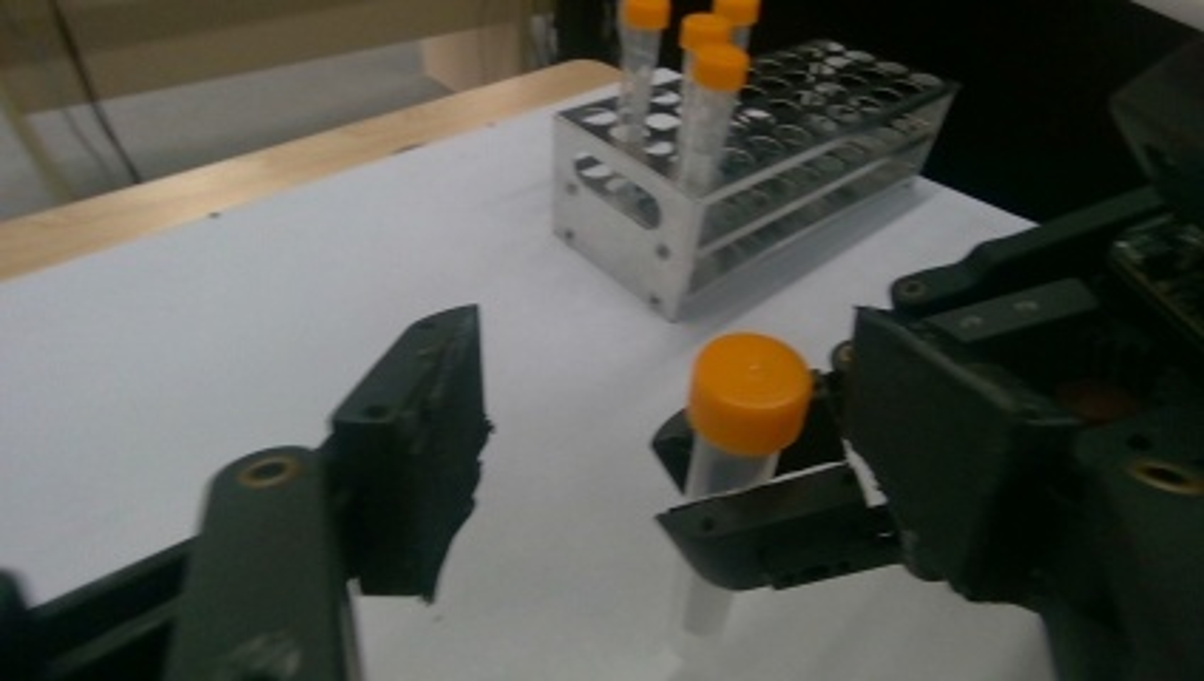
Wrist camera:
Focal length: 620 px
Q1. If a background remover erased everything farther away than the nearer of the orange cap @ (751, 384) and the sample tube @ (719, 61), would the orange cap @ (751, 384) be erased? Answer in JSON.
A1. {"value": "no"}

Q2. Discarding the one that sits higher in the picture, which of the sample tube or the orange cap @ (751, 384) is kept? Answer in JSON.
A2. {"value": "the orange cap"}

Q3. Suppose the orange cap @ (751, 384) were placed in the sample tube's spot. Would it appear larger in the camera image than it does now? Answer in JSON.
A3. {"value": "no"}

